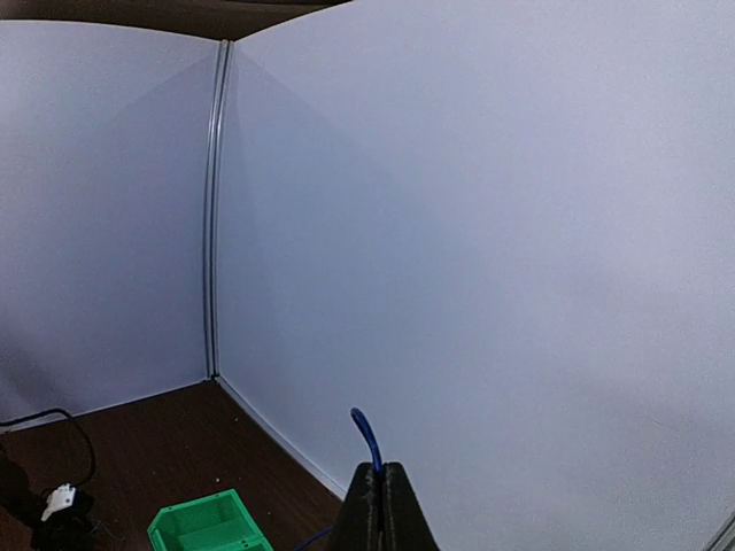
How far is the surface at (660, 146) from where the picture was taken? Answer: Around 12 in.
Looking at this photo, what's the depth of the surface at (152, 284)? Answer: The depth is 35 in.
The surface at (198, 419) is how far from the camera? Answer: 34 in from the camera.
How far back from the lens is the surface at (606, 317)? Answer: Maybe 15 in.
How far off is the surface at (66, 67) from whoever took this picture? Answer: 23 in.
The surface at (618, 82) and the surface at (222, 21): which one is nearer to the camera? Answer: The nearer one is the surface at (618, 82).
